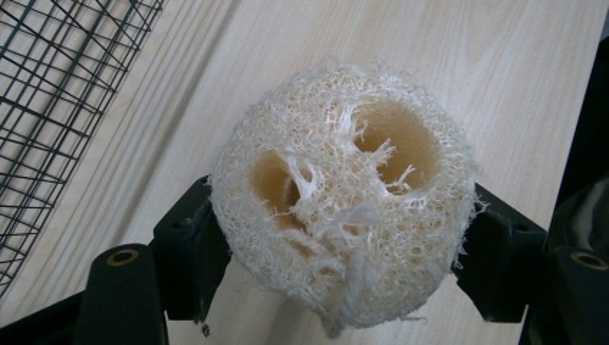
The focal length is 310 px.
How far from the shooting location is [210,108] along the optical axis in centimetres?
16.8

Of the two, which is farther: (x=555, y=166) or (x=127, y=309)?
(x=555, y=166)

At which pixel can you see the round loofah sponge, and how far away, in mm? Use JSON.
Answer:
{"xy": [345, 194], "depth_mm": 58}

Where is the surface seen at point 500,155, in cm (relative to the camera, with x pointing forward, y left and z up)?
(17.3, -10.9, 0.9)

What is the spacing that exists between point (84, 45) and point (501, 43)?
0.776 ft

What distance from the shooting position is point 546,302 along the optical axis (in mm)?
63

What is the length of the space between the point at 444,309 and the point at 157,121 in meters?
0.180

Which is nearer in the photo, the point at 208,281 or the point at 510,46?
the point at 208,281

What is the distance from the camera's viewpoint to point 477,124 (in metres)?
0.175

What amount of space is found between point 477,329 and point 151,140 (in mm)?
196

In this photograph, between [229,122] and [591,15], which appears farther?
[591,15]

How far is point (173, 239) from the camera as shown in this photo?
66 millimetres

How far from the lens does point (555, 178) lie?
0.172 meters

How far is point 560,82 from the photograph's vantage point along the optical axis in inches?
7.12

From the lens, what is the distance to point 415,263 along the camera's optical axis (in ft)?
0.181

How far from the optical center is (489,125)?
176mm

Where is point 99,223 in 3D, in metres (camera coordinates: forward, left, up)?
(0.156, 0.104, -0.026)

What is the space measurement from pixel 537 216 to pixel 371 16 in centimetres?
14.5
